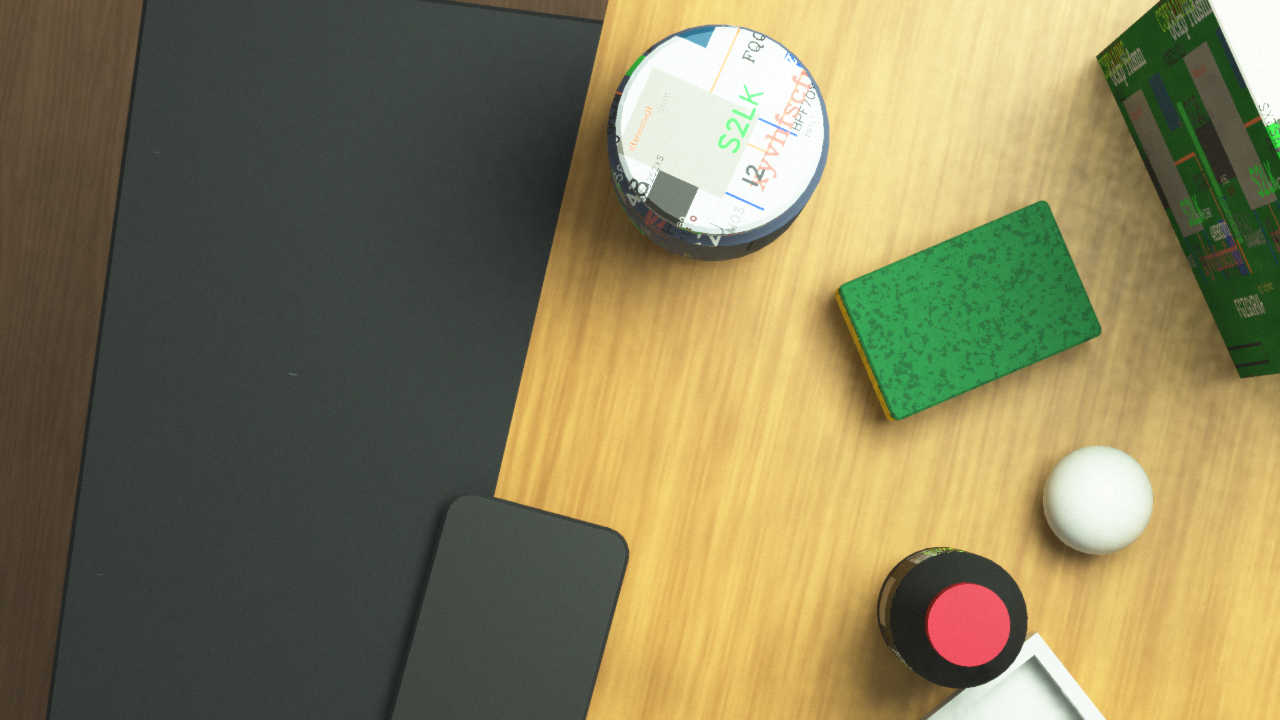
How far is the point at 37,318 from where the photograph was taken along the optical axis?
86.93 inches

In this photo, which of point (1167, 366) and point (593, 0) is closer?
point (1167, 366)

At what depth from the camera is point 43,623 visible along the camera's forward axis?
2.202 meters

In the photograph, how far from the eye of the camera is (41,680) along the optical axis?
220.1 centimetres

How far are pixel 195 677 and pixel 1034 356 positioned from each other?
35.6 cm

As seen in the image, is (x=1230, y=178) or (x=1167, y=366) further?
(x=1167, y=366)

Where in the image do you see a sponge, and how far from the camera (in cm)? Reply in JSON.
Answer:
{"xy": [967, 311], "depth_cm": 125.8}

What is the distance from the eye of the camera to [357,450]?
1.289 meters

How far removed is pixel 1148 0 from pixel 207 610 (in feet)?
1.471

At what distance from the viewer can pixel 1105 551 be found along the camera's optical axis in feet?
4.130

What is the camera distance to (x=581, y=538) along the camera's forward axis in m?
1.280

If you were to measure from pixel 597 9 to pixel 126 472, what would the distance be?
0.984 meters

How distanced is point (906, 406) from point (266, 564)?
262 millimetres

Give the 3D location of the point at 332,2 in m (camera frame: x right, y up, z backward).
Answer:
(-0.123, 0.143, -1.295)

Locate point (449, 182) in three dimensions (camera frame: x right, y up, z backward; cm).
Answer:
(-7.6, 7.1, -129.3)

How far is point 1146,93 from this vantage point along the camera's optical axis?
1227 mm

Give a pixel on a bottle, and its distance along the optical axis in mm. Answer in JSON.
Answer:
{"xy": [952, 616], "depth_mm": 1178}

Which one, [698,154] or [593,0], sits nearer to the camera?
[698,154]

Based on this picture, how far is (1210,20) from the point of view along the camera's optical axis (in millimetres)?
1072
